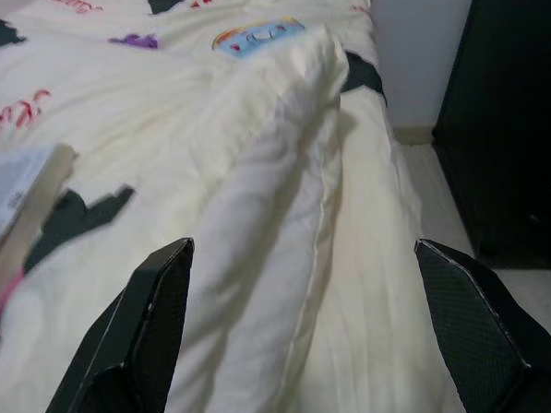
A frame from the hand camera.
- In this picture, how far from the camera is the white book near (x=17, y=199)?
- 0.30 meters
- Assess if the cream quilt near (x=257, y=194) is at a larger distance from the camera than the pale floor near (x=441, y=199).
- no
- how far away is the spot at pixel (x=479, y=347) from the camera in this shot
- 0.08 meters
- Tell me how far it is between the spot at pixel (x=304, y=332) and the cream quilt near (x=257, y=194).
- 0.08 meters
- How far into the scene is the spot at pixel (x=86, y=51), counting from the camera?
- 0.42 meters
